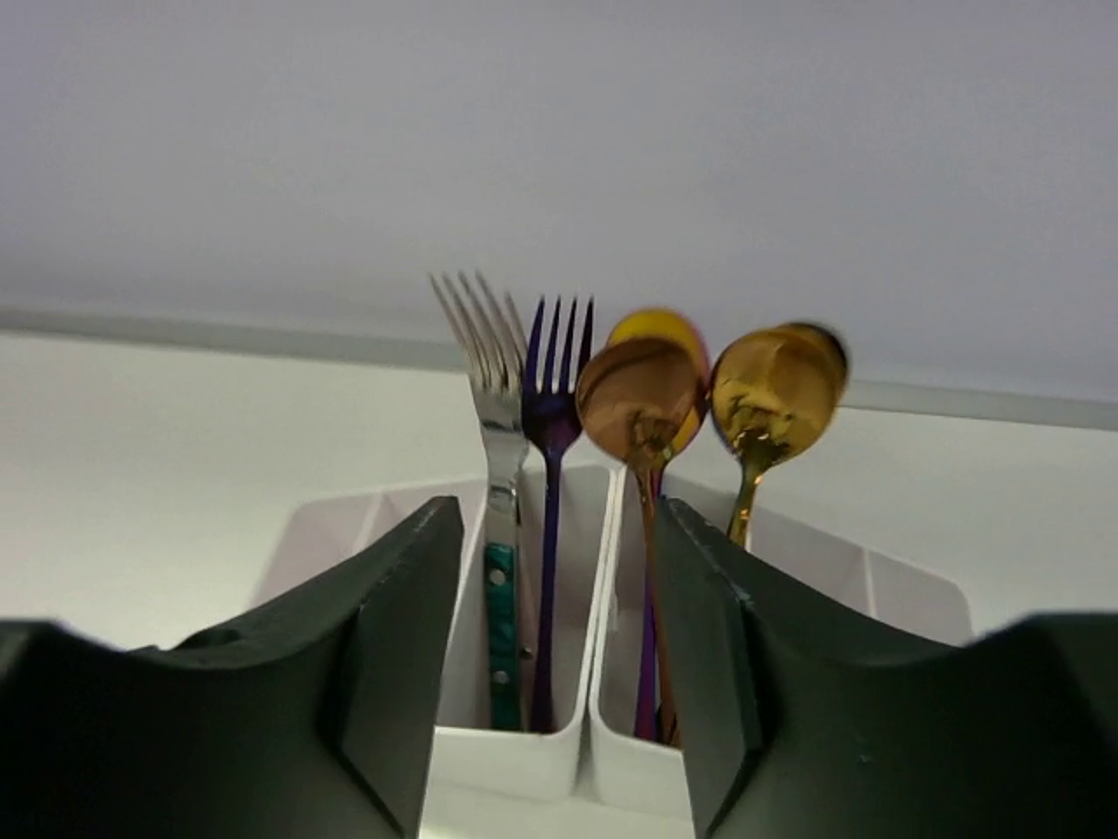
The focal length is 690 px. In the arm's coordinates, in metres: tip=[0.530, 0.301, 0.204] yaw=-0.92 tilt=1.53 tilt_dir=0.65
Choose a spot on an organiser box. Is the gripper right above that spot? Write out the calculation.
Organiser box: pixel (507, 755)
Going straight down, the gripper lands at: (564, 747)
Offset right in the image ≈ -0.017 m
Offset up in the image ≈ -0.026 m
Image right, in the arm's axes = (cos(yaw), sin(yaw)) = (cos(-0.92), sin(-0.92)) = (0.606, -0.796)
Image up, in the arm's axes = (-sin(yaw), cos(yaw)) = (0.796, 0.606)
Move = offset right × image right + offset up × image up = -0.017 × (0.606, -0.796) + (-0.026) × (0.796, 0.606) = (-0.031, -0.002) m
Goal = tip + move = (0.530, 0.301) + (-0.031, -0.002) = (0.499, 0.299) m
Distance to move = √((-0.031)² + (-0.002)²) = 0.031 m
Lined up (within 0.02 m)? 0.031 ≥ 0.02, so no
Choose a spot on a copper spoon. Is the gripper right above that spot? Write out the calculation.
Copper spoon: pixel (640, 395)
Going straight down, the gripper lands at: (564, 747)
Offset right in the image ≈ 0.024 m
Offset up in the image ≈ 0.058 m
Image right, in the arm's axes = (cos(yaw), sin(yaw)) = (cos(-0.92), sin(-0.92)) = (0.606, -0.796)
Image up, in the arm's axes = (-sin(yaw), cos(yaw)) = (0.796, 0.606)
Move = offset right × image right + offset up × image up = 0.024 × (0.606, -0.796) + 0.058 × (0.796, 0.606) = (0.061, 0.016) m
Goal = tip + move = (0.530, 0.301) + (0.061, 0.016) = (0.591, 0.317) m
Distance to move = √(0.061² + 0.016²) = 0.063 m
Lined up (within 0.02 m)? 0.063 ≥ 0.02, so no
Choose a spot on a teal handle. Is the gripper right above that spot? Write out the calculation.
Teal handle: pixel (503, 633)
Going straight down, the gripper lands at: (564, 747)
Offset right in the image ≈ -0.022 m
Offset up in the image ≈ 0.019 m
Image right, in the arm's axes = (cos(yaw), sin(yaw)) = (cos(-0.92), sin(-0.92)) = (0.606, -0.796)
Image up, in the arm's axes = (-sin(yaw), cos(yaw)) = (0.796, 0.606)
Move = offset right × image right + offset up × image up = -0.022 × (0.606, -0.796) + 0.019 × (0.796, 0.606) = (0.002, 0.029) m
Goal = tip + move = (0.530, 0.301) + (0.002, 0.029) = (0.532, 0.330) m
Distance to move = √(0.002² + 0.029²) = 0.029 m
Lined up (within 0.02 m)? 0.029 ≥ 0.02, so no
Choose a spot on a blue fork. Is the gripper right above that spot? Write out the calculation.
Blue fork: pixel (554, 437)
Going straight down, the gripper lands at: (564, 747)
Offset right in the image ≈ -0.002 m
Offset up in the image ≈ 0.067 m
Image right, in the arm's axes = (cos(yaw), sin(yaw)) = (cos(-0.92), sin(-0.92)) = (0.606, -0.796)
Image up, in the arm's axes = (-sin(yaw), cos(yaw)) = (0.796, 0.606)
Move = offset right × image right + offset up × image up = -0.002 × (0.606, -0.796) + 0.067 × (0.796, 0.606) = (0.052, 0.042) m
Goal = tip + move = (0.530, 0.301) + (0.052, 0.042) = (0.582, 0.343) m
Distance to move = √(0.052² + 0.042²) = 0.067 m
Lined up (within 0.02 m)? 0.067 ≥ 0.02, so no
